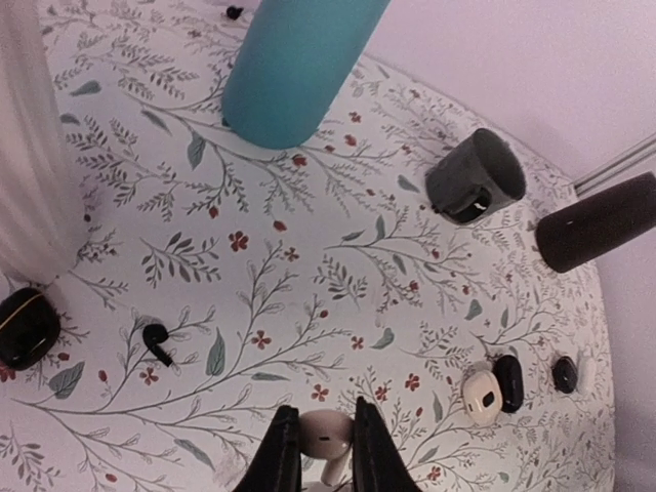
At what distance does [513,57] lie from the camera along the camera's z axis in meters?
0.427

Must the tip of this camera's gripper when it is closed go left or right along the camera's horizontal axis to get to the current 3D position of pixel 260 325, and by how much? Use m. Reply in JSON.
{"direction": "left", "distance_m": 0.049}

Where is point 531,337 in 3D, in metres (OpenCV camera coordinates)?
(0.273, 0.127, 0.397)

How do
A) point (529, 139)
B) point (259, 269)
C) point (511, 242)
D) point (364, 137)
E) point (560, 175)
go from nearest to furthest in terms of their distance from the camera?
point (259, 269), point (364, 137), point (511, 242), point (529, 139), point (560, 175)

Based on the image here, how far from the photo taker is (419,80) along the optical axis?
1.620 ft

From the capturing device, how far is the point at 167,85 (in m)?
0.294

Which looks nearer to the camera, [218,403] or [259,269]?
[218,403]

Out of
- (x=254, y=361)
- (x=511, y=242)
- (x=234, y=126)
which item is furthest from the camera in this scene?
(x=511, y=242)

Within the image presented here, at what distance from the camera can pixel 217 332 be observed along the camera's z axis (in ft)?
0.784

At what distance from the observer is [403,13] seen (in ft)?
1.284

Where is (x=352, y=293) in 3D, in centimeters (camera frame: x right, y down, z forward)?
(2.3, 4.5, 30.1)

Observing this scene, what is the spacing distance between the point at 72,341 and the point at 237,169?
19.4cm

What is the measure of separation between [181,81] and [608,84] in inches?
25.68

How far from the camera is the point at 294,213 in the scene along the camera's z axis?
1.000 feet

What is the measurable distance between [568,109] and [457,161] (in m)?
0.370

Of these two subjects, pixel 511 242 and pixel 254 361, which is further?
pixel 511 242

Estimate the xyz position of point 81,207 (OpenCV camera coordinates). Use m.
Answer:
(-0.169, -0.023, 0.202)

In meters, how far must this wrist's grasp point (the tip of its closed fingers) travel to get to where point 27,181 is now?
0.153

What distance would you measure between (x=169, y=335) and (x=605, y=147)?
0.833m

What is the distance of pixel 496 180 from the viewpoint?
379 millimetres

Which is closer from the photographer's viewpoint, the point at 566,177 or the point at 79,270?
the point at 79,270

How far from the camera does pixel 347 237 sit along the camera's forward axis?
32.1 cm

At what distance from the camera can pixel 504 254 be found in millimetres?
428

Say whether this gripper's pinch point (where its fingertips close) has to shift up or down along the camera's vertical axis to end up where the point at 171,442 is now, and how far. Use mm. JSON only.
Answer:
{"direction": "down", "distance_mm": 84}

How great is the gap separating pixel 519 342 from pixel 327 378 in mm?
269

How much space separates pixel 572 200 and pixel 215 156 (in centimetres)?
72.6

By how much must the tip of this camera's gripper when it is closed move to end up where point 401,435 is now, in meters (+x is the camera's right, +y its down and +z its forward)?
(0.066, 0.118, 0.176)
